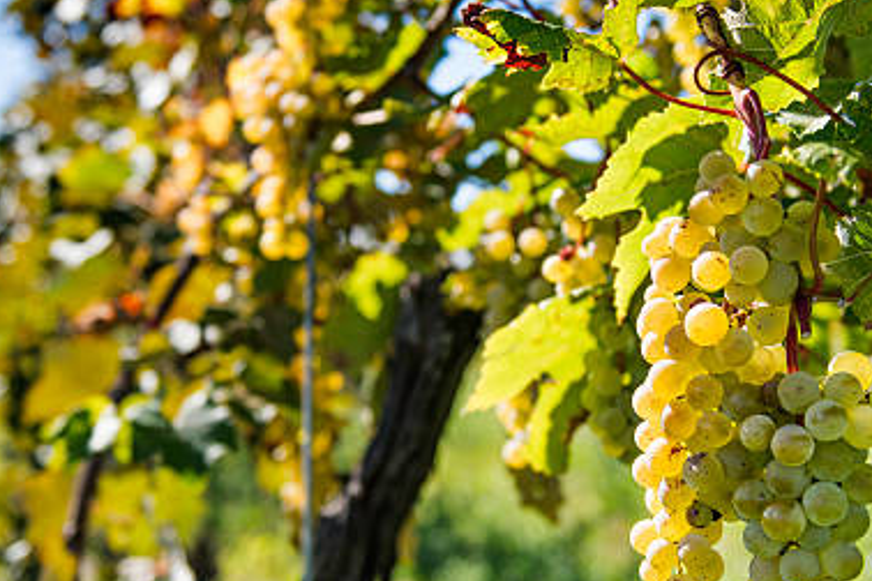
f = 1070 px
* **nearest to cam (pixel (x=584, y=328)|the bunch of white grapes at (x=755, y=429)):** The bunch of white grapes at (x=755, y=429).
* **true distance the green leaf at (x=654, y=164) to pixel (x=584, y=328):** 5.6 in.
* **the green leaf at (x=654, y=164) depth estimate:** 18.1 in.
* **distance camera to pixel (x=499, y=376):** 22.8 in.
* **pixel (x=870, y=270) distance from viewpoint:** 16.2 in.
